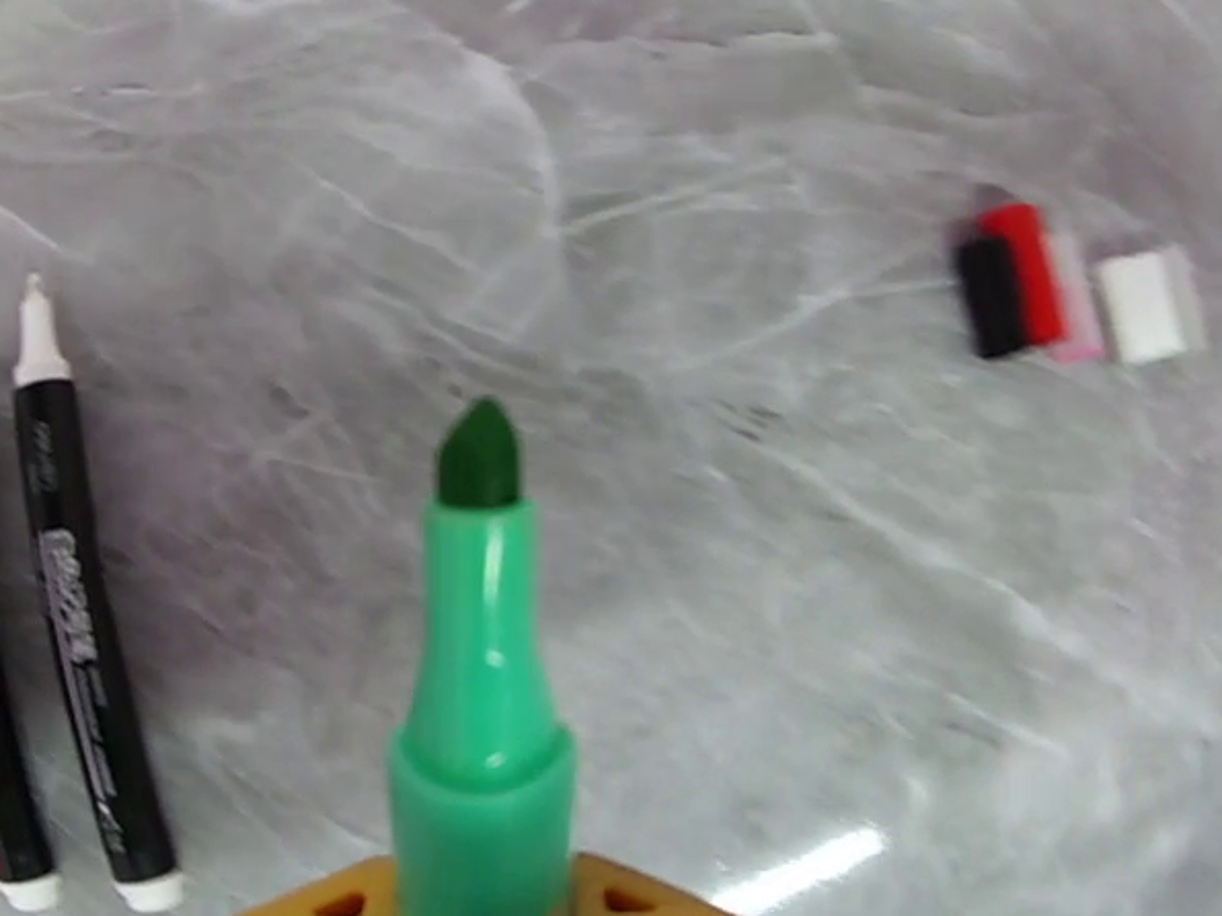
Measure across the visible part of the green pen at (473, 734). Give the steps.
True size ≈ 1.3 cm
Edge pixels: (395, 734), (569, 734)
Apparent size = 569 - 395 = 174 px
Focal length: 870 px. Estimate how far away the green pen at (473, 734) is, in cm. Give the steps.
Depth = focal length × true size / apparent size = 870 × 1.3 / 174 = 6.5 cm
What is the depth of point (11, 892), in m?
0.147
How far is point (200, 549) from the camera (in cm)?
17.4
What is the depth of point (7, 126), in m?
0.178
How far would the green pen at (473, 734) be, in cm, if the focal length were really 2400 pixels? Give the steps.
Depth = focal length × true size / apparent size = 2400 × 1.3 / 174 = 17.9 cm
